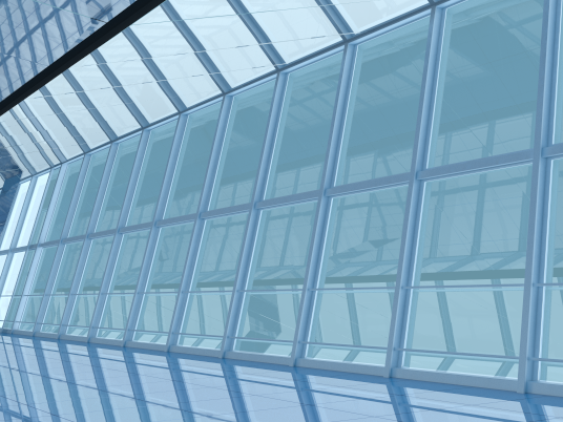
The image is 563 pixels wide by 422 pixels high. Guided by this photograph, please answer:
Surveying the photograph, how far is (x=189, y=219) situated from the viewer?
16.7m

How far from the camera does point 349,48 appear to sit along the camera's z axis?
13.4 m

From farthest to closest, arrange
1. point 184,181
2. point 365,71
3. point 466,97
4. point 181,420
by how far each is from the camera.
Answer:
point 466,97 > point 365,71 > point 184,181 > point 181,420

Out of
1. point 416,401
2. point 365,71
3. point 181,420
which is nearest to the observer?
point 181,420

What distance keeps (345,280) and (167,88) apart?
2987 centimetres

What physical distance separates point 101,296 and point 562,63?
4290 centimetres

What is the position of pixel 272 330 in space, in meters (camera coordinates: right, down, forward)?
(-0.44, 4.75, 39.59)

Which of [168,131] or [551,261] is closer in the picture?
[168,131]

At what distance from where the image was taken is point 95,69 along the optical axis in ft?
35.9

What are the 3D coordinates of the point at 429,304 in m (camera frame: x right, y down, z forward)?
(7.22, 4.34, 47.19)

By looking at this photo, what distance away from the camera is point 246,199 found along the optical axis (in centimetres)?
4006

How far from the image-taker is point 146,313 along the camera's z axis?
36.0 meters

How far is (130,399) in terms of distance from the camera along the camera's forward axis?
9339 mm

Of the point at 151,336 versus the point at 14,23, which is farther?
the point at 151,336

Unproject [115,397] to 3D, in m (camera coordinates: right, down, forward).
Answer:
(-1.69, 1.81, 9.55)

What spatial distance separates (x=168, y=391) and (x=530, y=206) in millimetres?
4195

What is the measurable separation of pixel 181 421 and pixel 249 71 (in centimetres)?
768

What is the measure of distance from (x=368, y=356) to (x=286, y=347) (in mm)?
5414

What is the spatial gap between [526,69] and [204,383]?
47.4 metres

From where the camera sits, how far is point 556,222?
53.4 metres

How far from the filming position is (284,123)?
1707 inches

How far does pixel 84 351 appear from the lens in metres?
16.6

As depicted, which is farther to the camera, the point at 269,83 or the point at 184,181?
the point at 269,83
